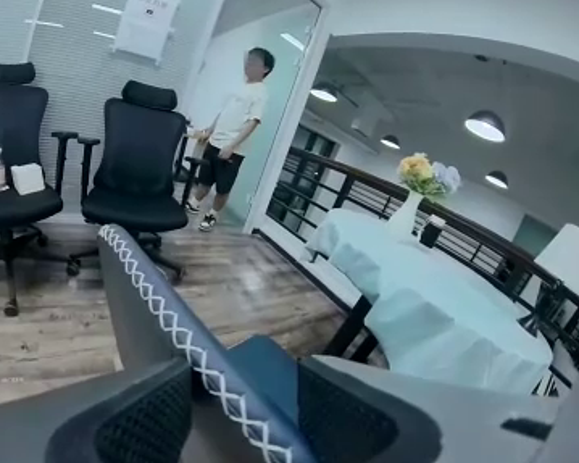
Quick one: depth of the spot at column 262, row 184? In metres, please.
2.39
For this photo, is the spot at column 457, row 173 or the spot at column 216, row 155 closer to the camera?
spot at column 457, row 173
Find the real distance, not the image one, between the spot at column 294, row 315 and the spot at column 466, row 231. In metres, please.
1.20
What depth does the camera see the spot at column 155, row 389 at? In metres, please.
0.06
